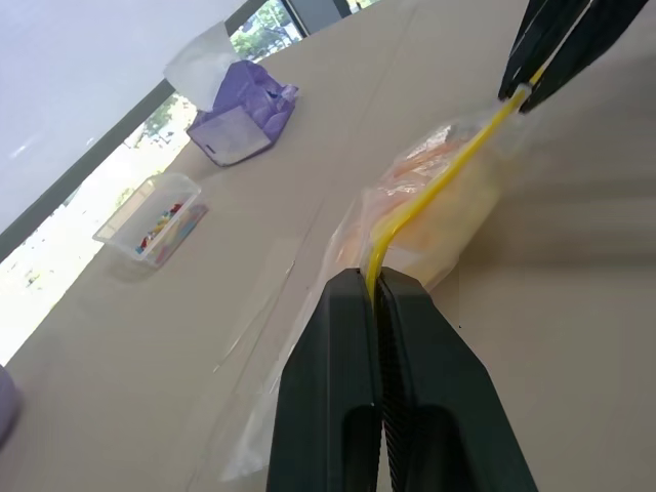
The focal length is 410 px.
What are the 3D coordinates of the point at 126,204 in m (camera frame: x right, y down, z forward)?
(-0.222, -0.052, 0.441)

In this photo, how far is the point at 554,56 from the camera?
6.13 inches

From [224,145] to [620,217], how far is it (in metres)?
0.37

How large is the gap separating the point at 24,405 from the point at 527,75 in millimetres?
447

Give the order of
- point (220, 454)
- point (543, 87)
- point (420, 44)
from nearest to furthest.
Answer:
point (543, 87)
point (220, 454)
point (420, 44)

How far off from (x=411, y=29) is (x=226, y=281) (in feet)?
1.13

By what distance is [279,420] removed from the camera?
6.0 centimetres

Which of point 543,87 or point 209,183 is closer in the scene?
point 543,87

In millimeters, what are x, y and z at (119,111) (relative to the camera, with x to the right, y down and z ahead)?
(-377, -253, 719)

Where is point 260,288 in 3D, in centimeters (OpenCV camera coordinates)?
(-4.8, 2.6, 28.3)

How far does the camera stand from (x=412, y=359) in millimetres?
65

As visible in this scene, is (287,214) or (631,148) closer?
(631,148)

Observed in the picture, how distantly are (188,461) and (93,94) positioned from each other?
688 millimetres

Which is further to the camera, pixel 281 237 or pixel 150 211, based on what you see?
pixel 150 211

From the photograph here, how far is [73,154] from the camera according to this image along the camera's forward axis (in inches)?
26.31

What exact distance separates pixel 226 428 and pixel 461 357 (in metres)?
0.19

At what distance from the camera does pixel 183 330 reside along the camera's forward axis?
30.0 cm

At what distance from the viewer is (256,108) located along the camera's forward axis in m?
0.41

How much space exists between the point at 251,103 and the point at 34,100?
1.491 feet

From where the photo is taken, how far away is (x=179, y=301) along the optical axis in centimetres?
32.9

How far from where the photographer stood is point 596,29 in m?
0.14

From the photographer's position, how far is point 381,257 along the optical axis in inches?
3.91

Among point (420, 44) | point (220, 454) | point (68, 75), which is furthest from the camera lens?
point (68, 75)
